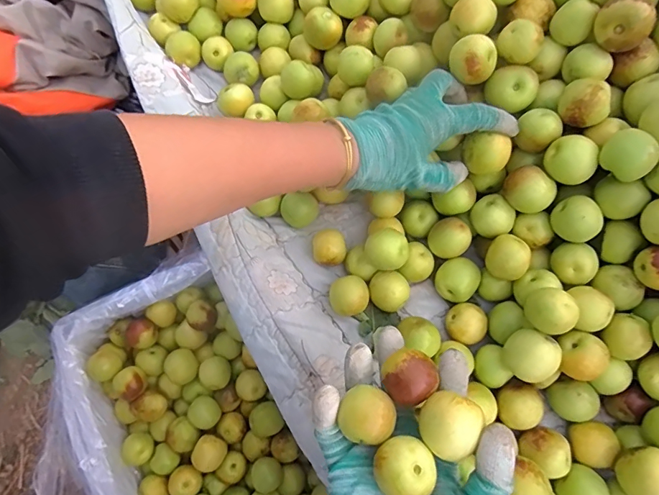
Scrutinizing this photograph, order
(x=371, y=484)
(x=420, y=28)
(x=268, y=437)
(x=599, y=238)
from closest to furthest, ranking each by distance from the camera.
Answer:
(x=371, y=484), (x=599, y=238), (x=420, y=28), (x=268, y=437)

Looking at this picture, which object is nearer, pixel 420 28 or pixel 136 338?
pixel 420 28

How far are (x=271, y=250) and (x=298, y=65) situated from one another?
0.602 feet

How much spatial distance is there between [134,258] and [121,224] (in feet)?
1.330

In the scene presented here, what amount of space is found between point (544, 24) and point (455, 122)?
131 mm

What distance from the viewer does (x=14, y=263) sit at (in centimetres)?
19.4

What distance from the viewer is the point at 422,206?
0.401 meters

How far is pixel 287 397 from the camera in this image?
0.379 meters

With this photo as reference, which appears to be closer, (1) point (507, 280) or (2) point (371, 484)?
(2) point (371, 484)

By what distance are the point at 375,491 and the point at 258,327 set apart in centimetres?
16.8

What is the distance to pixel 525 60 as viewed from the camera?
0.364 meters

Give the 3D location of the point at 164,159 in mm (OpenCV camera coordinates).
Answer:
(-89, -48, 237)

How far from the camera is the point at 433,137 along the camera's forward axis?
335 millimetres

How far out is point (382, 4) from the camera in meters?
0.435

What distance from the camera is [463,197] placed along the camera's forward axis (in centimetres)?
37.7

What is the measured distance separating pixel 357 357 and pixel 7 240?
0.203 m

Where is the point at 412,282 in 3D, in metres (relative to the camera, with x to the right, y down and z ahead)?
(0.077, 0.032, 0.402)

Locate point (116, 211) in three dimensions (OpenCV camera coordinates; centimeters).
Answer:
(-10.9, -1.8, 22.3)

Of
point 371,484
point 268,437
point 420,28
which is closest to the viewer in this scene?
point 371,484

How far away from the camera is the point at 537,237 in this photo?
37.1cm

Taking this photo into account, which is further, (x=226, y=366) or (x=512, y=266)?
(x=226, y=366)

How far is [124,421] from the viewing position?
535 millimetres

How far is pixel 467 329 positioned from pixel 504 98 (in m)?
0.195
